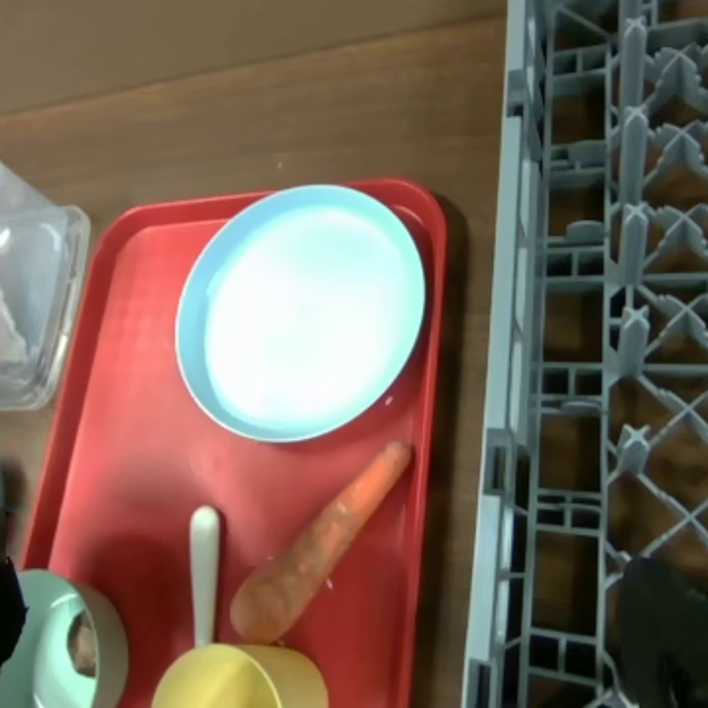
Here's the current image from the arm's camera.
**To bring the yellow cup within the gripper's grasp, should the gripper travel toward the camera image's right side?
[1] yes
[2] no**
[2]

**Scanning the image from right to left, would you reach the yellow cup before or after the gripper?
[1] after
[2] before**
[1]

